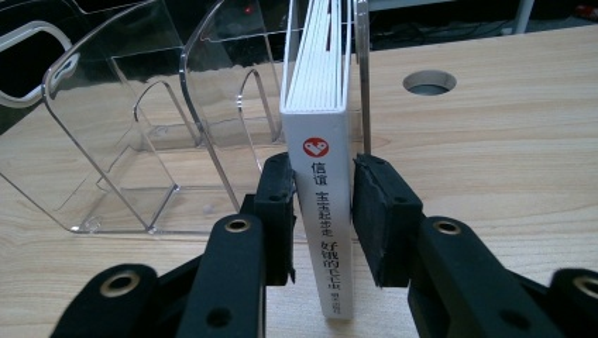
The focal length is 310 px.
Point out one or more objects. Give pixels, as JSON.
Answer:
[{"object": "clear acrylic rack", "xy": [127, 141]}, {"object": "white book", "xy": [318, 85]}]

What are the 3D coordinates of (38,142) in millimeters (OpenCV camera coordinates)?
(-190, -19, 222)

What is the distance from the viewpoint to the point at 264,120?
307 mm

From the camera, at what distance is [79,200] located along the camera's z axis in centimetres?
25.5

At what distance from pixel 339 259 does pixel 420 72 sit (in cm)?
28.1

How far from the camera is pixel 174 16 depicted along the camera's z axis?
252 millimetres

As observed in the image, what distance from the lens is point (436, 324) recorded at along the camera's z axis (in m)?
0.065

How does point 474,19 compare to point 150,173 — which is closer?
point 150,173

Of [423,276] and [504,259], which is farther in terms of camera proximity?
[504,259]

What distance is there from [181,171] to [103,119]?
0.100m

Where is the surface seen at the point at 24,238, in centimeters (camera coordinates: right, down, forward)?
(-23.2, 5.9, 25.8)

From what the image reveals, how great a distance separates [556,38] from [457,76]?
12.3 centimetres

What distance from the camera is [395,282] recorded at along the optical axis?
0.269 feet

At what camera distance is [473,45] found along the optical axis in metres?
0.344

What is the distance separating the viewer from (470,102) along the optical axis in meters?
0.274

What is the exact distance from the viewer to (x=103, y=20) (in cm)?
25.9

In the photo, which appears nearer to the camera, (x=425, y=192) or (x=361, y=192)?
(x=361, y=192)
